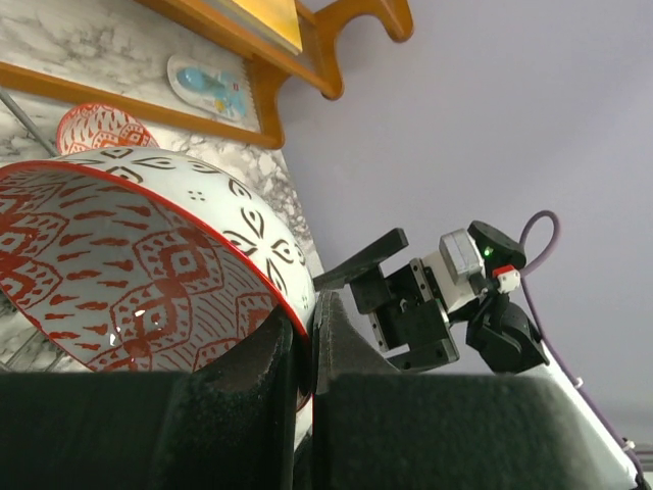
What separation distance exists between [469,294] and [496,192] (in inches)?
15.46

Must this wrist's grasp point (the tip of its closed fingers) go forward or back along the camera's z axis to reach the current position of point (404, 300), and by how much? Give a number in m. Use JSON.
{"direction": "forward", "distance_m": 0.276}

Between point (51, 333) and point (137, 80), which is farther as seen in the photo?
point (137, 80)

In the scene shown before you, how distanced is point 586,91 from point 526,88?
0.277 feet

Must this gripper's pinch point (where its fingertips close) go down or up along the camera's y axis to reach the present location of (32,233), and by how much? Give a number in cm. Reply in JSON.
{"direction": "up", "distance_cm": 2.5}

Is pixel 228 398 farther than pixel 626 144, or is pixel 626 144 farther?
pixel 626 144

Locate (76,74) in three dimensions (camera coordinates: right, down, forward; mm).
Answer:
(-275, -191, 428)

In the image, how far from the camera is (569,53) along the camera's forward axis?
0.607m

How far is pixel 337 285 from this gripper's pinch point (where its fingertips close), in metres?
0.295

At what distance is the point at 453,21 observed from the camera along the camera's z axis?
65.7 centimetres

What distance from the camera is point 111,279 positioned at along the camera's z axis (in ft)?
0.549

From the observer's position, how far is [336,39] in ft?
2.189

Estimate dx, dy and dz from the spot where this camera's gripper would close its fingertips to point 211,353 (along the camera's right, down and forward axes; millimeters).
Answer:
(-45, 27, 25)

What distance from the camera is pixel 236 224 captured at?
10.9 cm

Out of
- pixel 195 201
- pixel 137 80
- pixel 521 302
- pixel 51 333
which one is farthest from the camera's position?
pixel 521 302

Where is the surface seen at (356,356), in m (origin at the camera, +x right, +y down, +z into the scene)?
(0.006, 0.022, 0.084)

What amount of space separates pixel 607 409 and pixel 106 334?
2.862ft

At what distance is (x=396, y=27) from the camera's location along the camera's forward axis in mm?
599

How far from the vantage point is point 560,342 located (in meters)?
0.731

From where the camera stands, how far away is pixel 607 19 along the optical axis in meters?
0.578

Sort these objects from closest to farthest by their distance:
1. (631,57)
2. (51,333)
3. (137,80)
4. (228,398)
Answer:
(228,398) → (51,333) → (137,80) → (631,57)

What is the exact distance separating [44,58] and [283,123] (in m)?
0.469

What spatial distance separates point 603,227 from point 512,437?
2.504 ft

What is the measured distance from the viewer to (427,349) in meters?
0.373

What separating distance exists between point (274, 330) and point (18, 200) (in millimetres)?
98

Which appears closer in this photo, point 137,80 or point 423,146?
point 137,80

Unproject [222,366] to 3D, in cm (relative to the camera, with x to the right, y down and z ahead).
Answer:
(-2.1, 2.3, 7.9)
